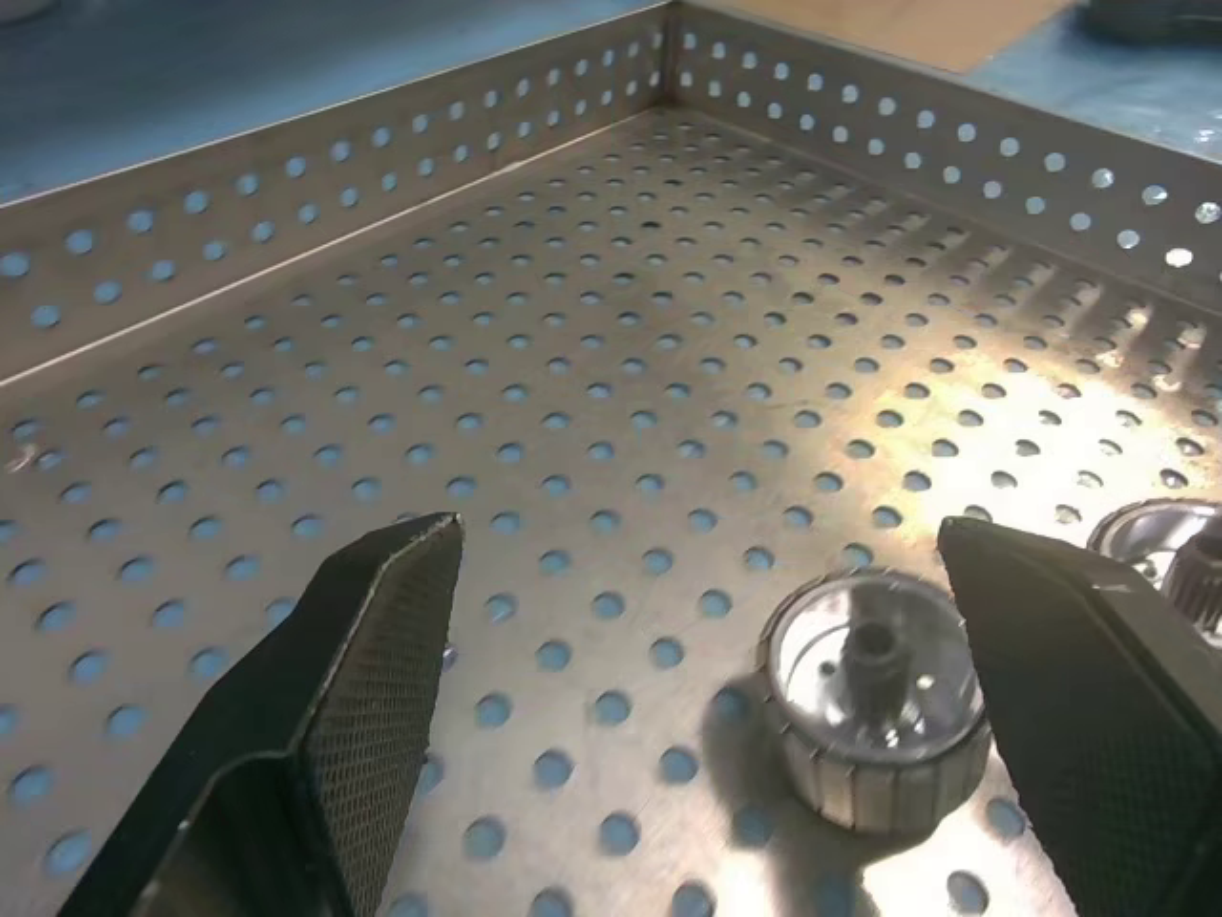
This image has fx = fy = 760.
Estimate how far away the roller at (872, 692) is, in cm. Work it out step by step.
Actual size ~ 4.3 cm
Edge pixels: (838, 573), (913, 832)
Size in the image = sqrt((913 - 838)**2 + (832 - 573)**2) = 270 px
Distance from the camera = focal length * actual size / size in the image = 760 * 4.3 / 270 = 12.1 cm
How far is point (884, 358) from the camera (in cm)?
20.8
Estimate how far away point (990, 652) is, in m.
0.092
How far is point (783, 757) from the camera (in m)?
0.126
